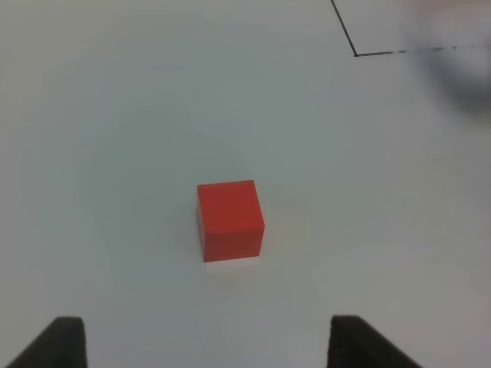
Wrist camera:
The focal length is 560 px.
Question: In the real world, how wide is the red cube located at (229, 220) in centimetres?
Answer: about 4.0cm

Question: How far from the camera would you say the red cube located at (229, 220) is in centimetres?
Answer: about 35.2cm

